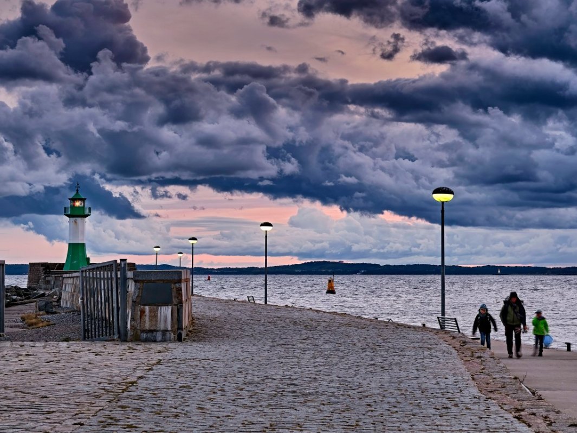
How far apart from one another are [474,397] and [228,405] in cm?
342

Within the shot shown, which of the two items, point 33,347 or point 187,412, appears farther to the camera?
point 33,347

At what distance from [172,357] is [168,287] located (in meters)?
3.50

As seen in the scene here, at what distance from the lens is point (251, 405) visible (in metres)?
9.08

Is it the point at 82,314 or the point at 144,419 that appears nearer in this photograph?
the point at 144,419

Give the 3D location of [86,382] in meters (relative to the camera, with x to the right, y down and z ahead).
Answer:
(-2.77, 2.28, 10.53)

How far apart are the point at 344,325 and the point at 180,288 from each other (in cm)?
740

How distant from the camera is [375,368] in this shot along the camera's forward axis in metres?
13.1

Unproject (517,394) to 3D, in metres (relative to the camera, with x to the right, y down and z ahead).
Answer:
(3.33, 2.59, 11.10)

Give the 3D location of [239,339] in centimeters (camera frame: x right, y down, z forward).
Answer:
(-116, 289, 1796)

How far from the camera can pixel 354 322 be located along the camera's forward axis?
2488cm

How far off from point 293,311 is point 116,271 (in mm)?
13602

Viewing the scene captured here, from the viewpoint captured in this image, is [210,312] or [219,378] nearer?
[219,378]

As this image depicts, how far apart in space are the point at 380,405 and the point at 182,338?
8.46m

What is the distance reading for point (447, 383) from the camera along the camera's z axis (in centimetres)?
1155

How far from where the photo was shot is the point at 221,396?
9708 mm

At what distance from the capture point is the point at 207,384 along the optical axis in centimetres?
1066

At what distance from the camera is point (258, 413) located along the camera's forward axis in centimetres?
858

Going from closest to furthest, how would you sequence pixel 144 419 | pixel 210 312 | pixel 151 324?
1. pixel 144 419
2. pixel 151 324
3. pixel 210 312

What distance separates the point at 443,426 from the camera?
26.6 feet

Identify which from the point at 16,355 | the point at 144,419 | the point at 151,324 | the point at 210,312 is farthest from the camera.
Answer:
the point at 210,312

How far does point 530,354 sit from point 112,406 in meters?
21.7

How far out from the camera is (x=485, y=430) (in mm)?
7995
